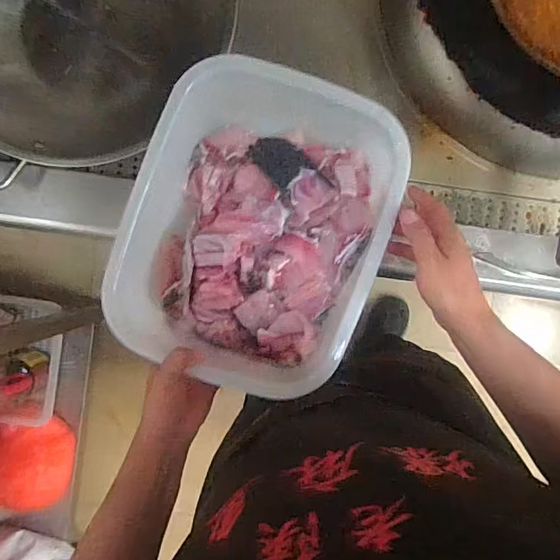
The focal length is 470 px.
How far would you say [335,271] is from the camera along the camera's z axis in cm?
56.2

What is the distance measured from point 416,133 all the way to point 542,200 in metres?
0.197

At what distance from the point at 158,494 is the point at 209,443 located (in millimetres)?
78

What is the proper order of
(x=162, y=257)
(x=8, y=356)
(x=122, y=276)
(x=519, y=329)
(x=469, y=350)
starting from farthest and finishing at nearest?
1. (x=519, y=329)
2. (x=8, y=356)
3. (x=162, y=257)
4. (x=122, y=276)
5. (x=469, y=350)

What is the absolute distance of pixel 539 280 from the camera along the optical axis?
0.620 meters

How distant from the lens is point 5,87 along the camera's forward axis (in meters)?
0.648

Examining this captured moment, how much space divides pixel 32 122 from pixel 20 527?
117.5 centimetres

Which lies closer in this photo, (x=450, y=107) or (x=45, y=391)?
(x=450, y=107)

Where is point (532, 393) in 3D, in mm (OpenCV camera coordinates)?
(209, 94, 390)

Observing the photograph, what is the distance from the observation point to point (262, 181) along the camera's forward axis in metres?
0.560

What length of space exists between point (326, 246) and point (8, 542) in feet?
4.269

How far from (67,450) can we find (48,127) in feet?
3.012

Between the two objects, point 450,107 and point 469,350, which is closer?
point 469,350

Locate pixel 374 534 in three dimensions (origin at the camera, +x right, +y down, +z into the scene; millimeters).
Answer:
(49, 130, 242)

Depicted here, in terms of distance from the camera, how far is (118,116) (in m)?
0.708

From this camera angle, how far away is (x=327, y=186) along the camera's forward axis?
1.834 feet

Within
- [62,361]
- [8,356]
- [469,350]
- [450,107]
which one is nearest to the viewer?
[469,350]

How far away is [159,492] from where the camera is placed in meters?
0.476

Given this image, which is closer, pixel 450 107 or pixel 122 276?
pixel 122 276

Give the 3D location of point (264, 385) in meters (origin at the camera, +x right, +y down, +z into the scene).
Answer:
(-0.018, 0.123, 0.548)

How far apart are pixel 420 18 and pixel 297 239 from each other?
34.0 cm

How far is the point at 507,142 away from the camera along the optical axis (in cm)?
63.5

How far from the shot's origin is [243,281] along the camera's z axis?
0.580 meters
